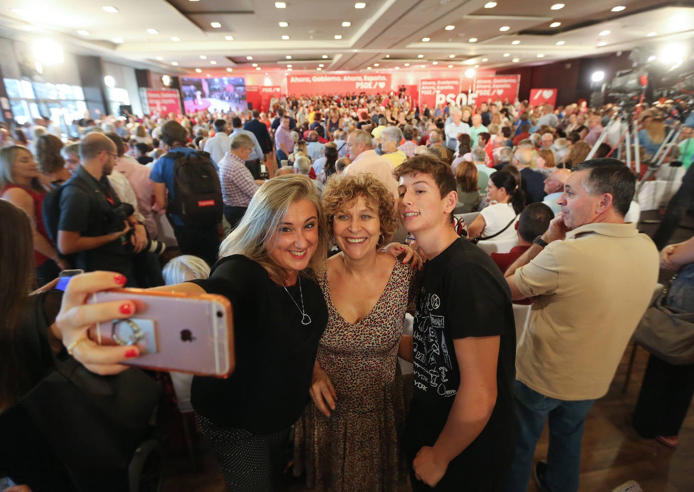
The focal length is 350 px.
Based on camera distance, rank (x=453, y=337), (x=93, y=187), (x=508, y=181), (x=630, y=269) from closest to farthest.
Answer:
(x=453, y=337) → (x=630, y=269) → (x=93, y=187) → (x=508, y=181)

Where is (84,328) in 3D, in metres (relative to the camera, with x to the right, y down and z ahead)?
(-0.43, 0.14, 0.57)

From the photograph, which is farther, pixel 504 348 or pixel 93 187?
pixel 93 187

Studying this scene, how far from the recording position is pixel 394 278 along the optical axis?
1.37 meters

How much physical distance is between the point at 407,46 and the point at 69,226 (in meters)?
11.9

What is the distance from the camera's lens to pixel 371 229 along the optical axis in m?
1.31

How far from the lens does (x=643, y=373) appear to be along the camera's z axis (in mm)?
2689

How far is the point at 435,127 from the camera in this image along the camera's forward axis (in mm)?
8609

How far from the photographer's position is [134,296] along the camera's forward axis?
0.54 m

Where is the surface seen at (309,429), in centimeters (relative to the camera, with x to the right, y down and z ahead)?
(-16, 78, 147)

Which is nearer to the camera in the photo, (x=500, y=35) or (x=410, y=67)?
(x=500, y=35)

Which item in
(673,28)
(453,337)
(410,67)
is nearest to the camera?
(453,337)

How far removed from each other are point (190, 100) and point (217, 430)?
18.5 m

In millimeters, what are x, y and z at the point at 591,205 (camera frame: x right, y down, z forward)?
(984, -165, 1395)

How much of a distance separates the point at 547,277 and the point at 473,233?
1587 mm

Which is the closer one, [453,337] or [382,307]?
[453,337]

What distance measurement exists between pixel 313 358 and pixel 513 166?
117 inches

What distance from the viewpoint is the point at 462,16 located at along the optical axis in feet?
25.6

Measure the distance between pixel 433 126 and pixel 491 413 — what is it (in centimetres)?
855

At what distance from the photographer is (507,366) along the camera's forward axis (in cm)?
108

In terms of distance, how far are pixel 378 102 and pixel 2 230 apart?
573 inches

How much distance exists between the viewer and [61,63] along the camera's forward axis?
10695mm

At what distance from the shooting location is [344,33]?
32.0 ft
